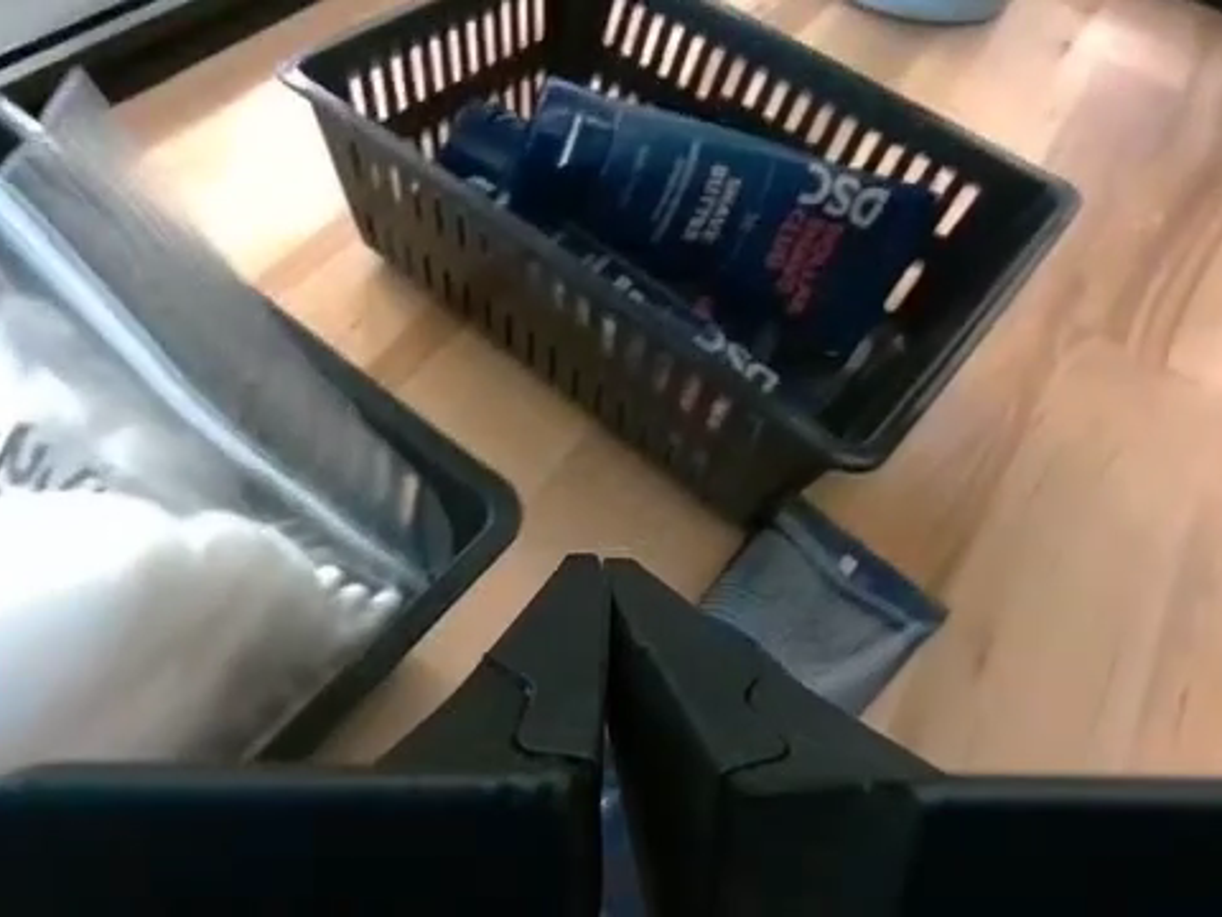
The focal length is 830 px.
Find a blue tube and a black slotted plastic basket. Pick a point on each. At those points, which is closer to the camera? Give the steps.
Blue tube: at (790, 233), depth: about 20.3 cm
Black slotted plastic basket: at (678, 54), depth: about 23.0 cm
Compare the depths: 20.3 < 23.0
Closer: blue tube
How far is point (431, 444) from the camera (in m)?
0.13
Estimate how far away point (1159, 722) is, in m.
0.18
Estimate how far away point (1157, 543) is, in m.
0.20
